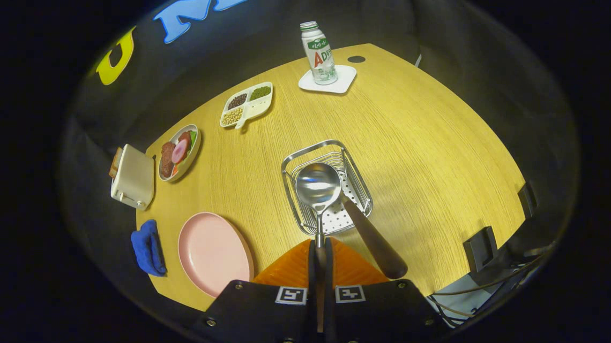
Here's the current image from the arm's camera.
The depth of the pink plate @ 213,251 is 26.7 centimeters.
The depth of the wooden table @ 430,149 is 23.7 centimeters.
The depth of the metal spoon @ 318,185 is 15.3 centimeters.
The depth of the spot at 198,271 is 24.8 centimeters.
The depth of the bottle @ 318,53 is 29.2 centimeters.
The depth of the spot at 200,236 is 28.7 centimeters.
